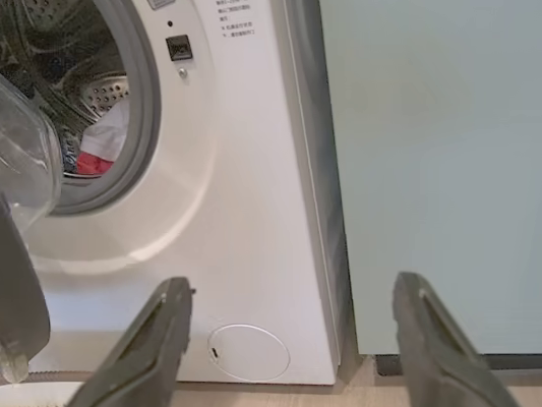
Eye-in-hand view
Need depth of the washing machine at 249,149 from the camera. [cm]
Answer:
49.7cm
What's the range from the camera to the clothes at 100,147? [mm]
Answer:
686mm
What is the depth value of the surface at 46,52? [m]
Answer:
0.810m
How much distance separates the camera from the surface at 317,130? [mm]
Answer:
498mm
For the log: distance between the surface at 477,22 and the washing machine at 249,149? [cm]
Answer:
23.5cm
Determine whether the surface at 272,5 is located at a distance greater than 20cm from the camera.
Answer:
yes
